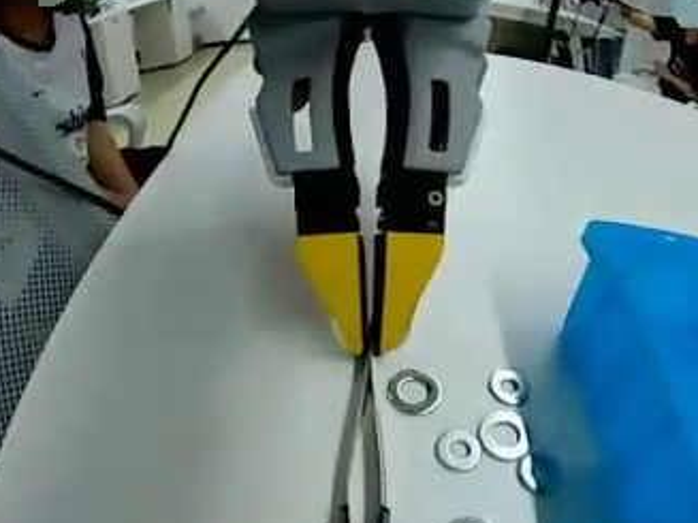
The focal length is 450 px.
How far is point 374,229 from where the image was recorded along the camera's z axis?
237 mm

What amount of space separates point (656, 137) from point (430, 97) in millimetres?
426

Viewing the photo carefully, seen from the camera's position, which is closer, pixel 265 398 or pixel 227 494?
pixel 227 494

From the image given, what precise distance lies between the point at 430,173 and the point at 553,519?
4.81 inches

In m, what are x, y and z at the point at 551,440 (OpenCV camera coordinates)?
(0.072, 0.061, 0.139)

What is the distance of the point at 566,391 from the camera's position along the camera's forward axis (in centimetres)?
15.6

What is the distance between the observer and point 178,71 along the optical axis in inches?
140.98

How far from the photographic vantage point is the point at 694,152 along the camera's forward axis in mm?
405

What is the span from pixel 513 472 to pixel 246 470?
0.292 ft

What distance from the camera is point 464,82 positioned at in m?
0.147

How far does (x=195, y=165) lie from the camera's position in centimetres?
30.5

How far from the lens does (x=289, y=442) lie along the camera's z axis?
140 millimetres

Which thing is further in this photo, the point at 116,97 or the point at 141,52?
the point at 141,52

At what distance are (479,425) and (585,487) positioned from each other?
1.77 inches

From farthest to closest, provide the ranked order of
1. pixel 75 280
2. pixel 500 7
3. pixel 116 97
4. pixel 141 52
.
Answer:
pixel 141 52, pixel 116 97, pixel 500 7, pixel 75 280

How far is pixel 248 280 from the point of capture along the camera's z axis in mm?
205

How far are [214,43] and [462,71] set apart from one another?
468.8cm

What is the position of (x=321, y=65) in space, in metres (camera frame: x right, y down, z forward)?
(-0.010, -0.069, 0.146)

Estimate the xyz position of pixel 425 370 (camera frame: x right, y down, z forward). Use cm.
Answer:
(2.9, 4.1, 16.5)

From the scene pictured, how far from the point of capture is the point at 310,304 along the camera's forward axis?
193 mm

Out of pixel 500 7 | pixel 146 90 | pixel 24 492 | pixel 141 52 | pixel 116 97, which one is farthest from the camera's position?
pixel 141 52

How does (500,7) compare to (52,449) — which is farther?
(500,7)

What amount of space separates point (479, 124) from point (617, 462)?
124 mm
